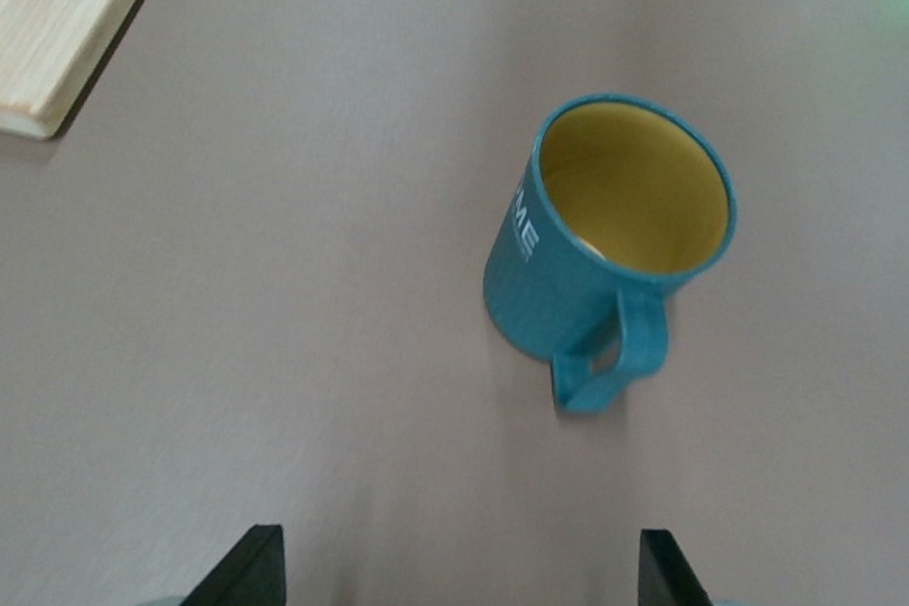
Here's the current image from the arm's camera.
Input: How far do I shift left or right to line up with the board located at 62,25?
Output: 18.8 centimeters to the left, roughly.
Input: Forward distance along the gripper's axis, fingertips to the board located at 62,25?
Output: Approximately 12.1 centimeters.
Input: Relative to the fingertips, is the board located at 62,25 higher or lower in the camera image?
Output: In the camera image, the board located at 62,25 appears higher than the fingertips.
